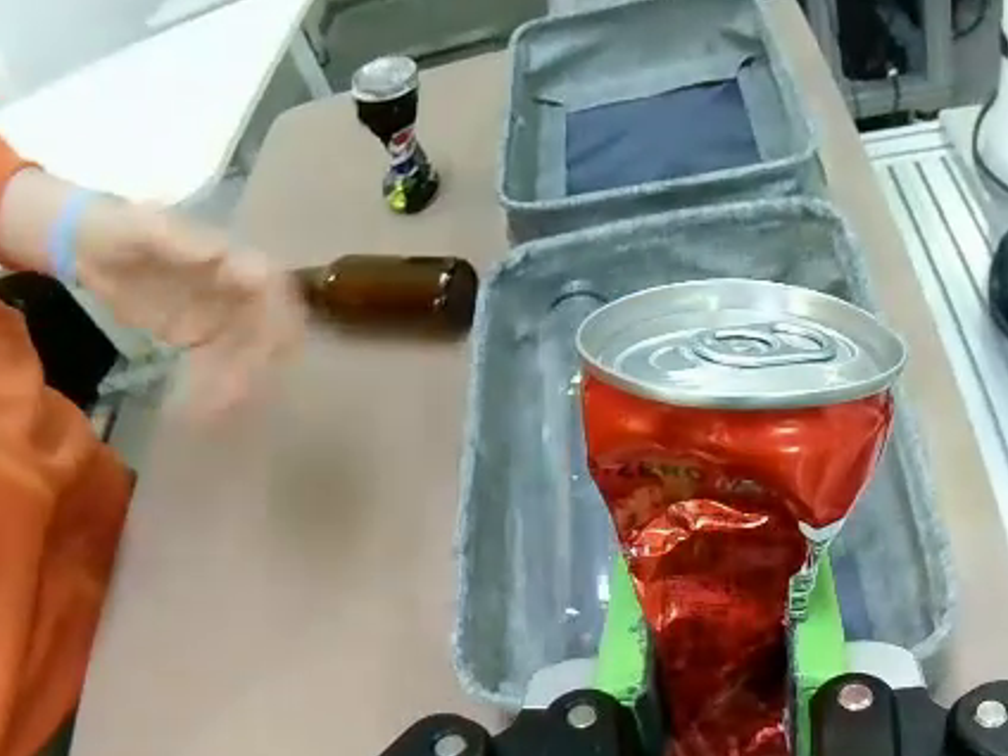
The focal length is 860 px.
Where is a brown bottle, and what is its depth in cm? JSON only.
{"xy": [383, 293], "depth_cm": 61.9}
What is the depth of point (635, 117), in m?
0.73
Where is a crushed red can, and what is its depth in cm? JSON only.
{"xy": [738, 402], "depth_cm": 11.5}
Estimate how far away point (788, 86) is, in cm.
59.2
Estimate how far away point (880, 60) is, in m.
1.85
